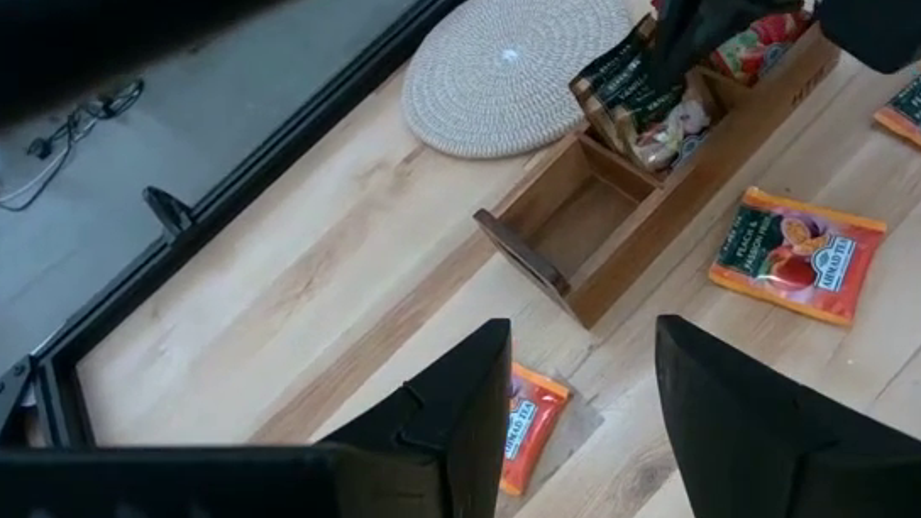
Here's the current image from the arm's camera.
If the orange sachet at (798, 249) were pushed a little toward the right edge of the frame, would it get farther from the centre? Yes.
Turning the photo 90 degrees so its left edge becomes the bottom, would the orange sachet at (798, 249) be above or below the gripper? Above.
